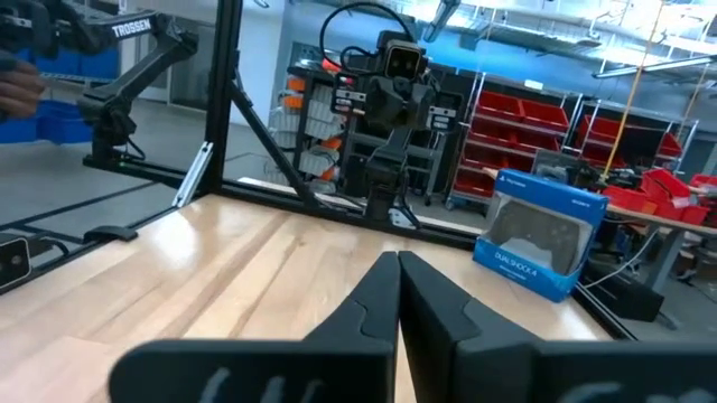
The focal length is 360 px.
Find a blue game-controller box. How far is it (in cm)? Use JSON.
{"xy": [546, 214], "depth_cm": 60.2}
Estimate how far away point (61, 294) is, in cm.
36.6
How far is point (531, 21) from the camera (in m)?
4.735
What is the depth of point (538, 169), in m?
2.717
